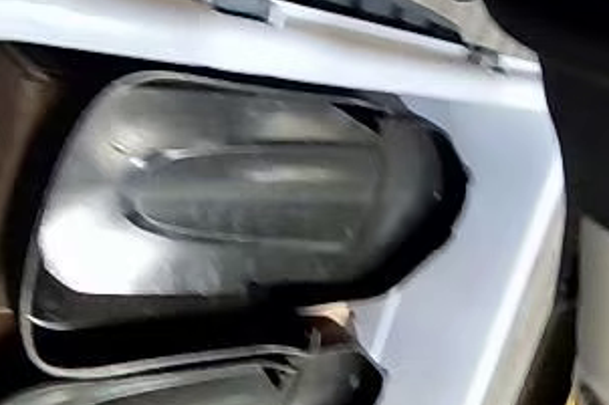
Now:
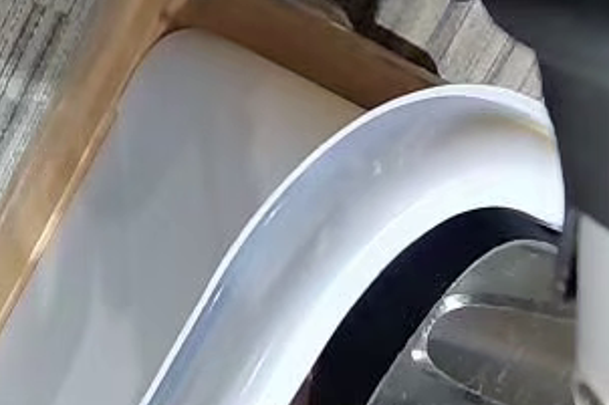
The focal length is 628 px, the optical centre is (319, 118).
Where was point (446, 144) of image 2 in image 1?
out of view
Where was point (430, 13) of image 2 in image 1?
out of view
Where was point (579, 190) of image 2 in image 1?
on the gripper
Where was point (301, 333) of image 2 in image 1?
out of view
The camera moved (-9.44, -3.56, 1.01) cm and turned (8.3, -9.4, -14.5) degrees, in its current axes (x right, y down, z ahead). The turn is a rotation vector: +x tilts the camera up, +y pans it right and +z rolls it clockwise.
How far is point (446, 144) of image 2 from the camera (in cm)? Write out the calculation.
Same point in image 1: out of view, so can't triangulate
Depth ~ 14.6 cm
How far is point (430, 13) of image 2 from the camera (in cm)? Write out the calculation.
Same point in image 1: out of view, so can't triangulate
Depth ~ 72.1 cm
